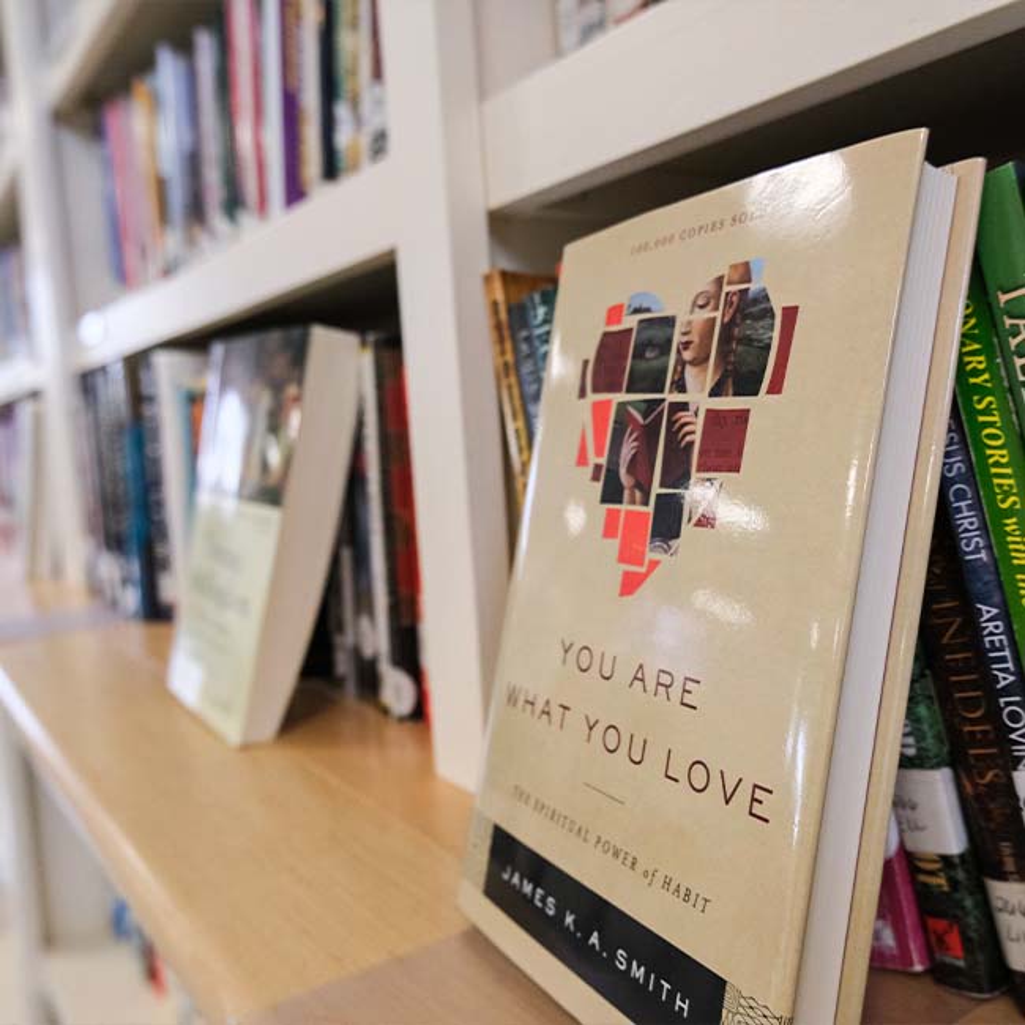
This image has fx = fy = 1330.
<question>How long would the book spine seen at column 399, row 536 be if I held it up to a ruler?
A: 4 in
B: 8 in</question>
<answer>B</answer>
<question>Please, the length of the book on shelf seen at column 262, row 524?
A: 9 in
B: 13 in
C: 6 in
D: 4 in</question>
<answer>A</answer>
